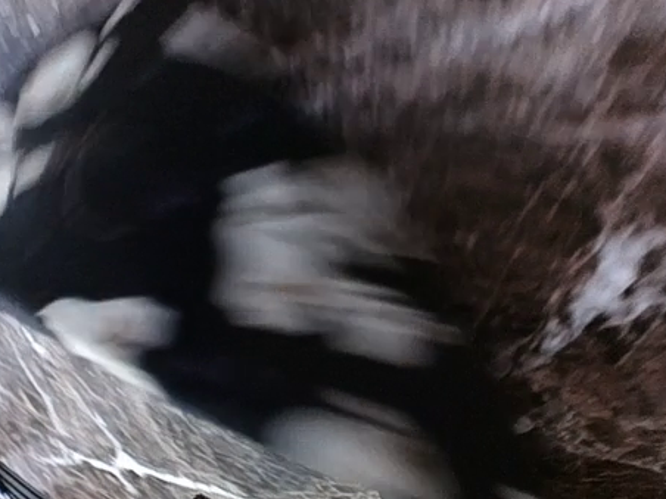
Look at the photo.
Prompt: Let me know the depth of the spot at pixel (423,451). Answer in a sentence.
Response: Its depth is about 90 mm.

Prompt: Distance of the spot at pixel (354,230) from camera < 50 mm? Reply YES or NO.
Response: NO.

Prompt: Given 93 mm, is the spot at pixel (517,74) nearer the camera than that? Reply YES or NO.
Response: YES.

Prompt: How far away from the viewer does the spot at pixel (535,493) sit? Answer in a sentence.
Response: The camera is 95 mm from the spot at pixel (535,493).

